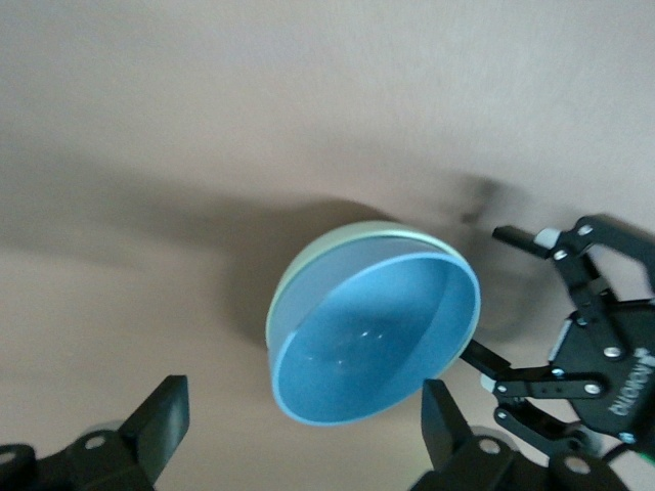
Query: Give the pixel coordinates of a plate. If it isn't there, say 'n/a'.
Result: n/a
Query: Give me the range from the camera to the green bowl. A rough figure will do. If it isn't there, say 'n/a'.
Result: Looking through the camera, the green bowl is about 211 millimetres away.
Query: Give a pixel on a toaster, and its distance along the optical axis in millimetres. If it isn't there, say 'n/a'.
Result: n/a
Query: Between the blue bowl @ (381, 339) and the spot at (84, 103), how far is it? A rough figure will do. If it isn't there, say 'n/a'.
Result: The estimated distance from the blue bowl @ (381, 339) to the spot at (84, 103) is 231 millimetres.
